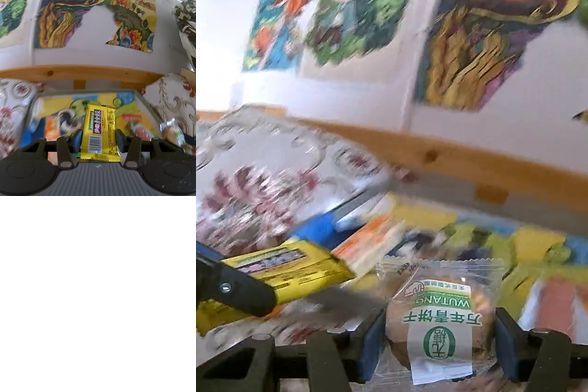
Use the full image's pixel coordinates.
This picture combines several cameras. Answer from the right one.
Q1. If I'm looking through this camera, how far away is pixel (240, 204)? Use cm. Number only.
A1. 41.4

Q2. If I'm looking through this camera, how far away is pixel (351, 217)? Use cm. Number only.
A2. 45.1

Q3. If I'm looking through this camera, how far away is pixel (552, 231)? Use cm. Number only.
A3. 43.5

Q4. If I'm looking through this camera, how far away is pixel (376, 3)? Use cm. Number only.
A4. 65.9

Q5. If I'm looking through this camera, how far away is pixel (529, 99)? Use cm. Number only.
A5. 53.7

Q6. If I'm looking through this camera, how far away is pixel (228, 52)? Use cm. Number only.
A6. 91.7

